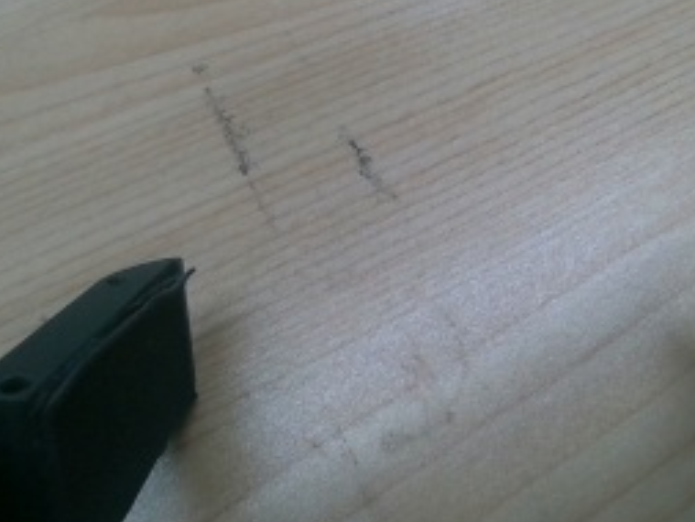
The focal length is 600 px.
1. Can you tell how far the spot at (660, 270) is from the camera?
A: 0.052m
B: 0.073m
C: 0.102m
C
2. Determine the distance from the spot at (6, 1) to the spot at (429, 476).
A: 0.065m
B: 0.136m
B
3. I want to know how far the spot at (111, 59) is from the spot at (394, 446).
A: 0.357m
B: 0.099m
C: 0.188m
B
